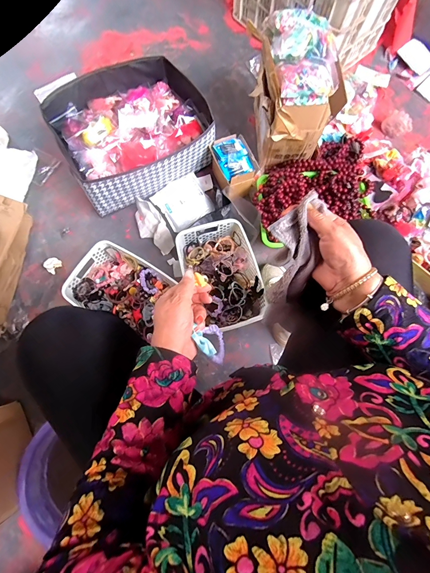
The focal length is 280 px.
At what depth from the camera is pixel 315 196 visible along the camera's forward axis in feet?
1.15

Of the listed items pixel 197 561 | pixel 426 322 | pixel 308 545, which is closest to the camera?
pixel 308 545

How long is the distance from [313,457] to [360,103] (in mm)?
1181

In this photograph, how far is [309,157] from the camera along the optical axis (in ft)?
2.90

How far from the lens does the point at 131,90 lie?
0.89 m

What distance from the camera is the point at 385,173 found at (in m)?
0.89

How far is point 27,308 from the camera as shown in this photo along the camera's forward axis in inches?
31.58

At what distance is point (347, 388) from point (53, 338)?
0.37 m

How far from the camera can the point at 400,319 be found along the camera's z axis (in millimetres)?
313

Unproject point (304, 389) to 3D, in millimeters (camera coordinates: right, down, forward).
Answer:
(82, 95, 258)

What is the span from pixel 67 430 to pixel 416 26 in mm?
1651

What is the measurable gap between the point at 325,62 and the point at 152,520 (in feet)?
3.01

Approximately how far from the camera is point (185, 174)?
2.930 feet

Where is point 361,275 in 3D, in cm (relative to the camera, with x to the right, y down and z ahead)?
(16.8, -1.3, 32.5)

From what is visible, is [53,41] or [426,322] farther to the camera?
[53,41]

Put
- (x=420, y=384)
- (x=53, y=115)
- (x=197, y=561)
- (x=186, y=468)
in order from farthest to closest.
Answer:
(x=53, y=115), (x=420, y=384), (x=186, y=468), (x=197, y=561)

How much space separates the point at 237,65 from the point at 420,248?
92.9 cm

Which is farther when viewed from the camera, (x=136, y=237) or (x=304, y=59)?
(x=136, y=237)

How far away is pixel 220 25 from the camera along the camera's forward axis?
1.16 meters

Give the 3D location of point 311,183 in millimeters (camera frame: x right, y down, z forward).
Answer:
(284, -303, 831)

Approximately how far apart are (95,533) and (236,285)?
0.62 m

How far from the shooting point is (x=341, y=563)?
0.14 meters

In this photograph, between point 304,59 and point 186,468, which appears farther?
point 304,59
